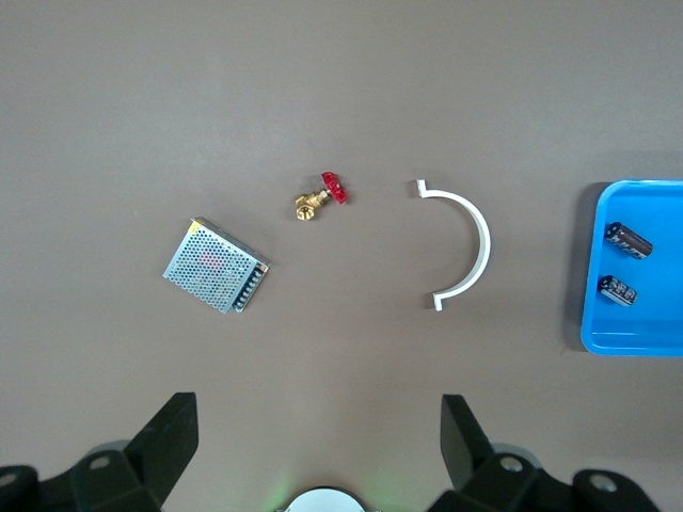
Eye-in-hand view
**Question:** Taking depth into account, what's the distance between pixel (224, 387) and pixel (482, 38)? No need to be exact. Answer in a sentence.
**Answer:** The segment joining pixel (224, 387) and pixel (482, 38) has a length of 66 centimeters.

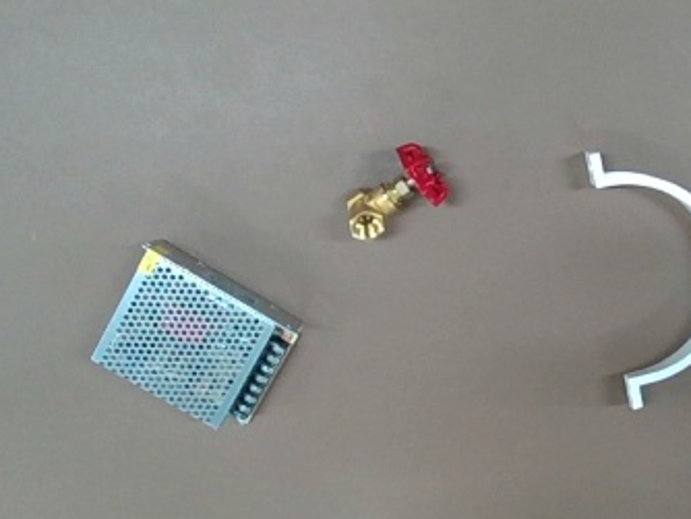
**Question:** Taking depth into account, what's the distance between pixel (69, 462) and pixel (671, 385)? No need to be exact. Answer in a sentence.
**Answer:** The segment joining pixel (69, 462) and pixel (671, 385) has a length of 49 centimeters.

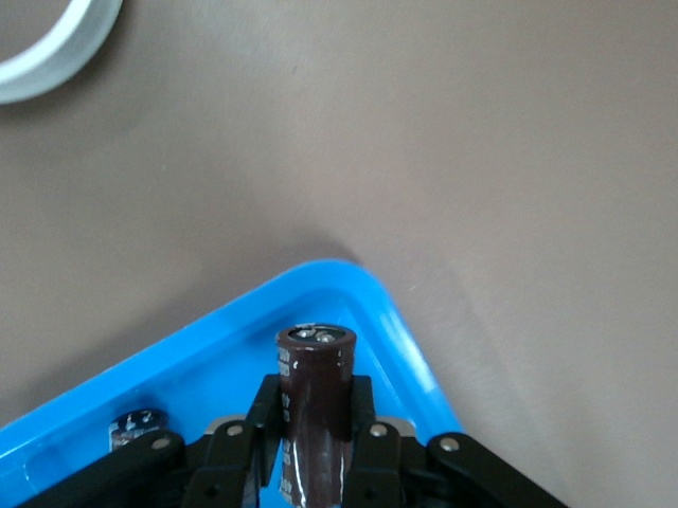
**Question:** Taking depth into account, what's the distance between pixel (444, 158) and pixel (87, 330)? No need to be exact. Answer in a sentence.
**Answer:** The segment joining pixel (444, 158) and pixel (87, 330) has a length of 23 centimeters.

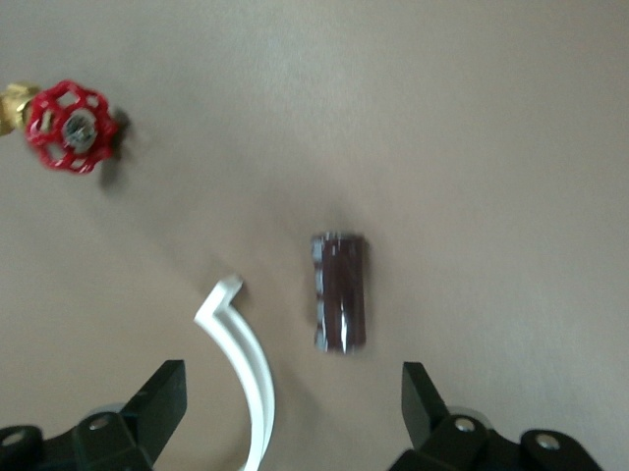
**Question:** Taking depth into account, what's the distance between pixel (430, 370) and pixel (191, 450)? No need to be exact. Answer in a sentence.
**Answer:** The segment joining pixel (430, 370) and pixel (191, 450) has a length of 17 centimeters.

